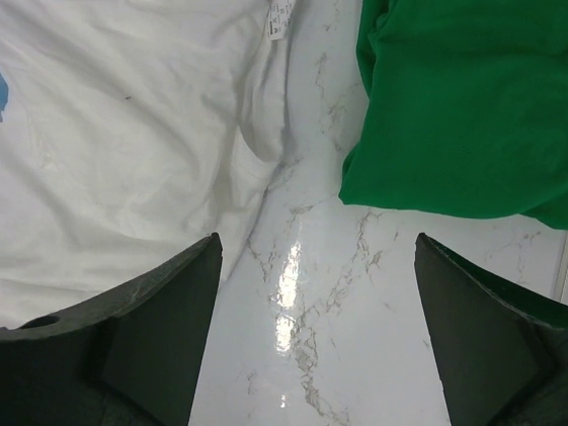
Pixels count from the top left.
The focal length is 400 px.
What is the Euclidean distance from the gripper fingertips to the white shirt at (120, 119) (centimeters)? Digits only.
17.2
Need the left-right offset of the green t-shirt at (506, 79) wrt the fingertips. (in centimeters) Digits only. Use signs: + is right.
+10.8
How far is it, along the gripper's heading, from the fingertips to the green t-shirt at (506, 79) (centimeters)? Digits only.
11.3
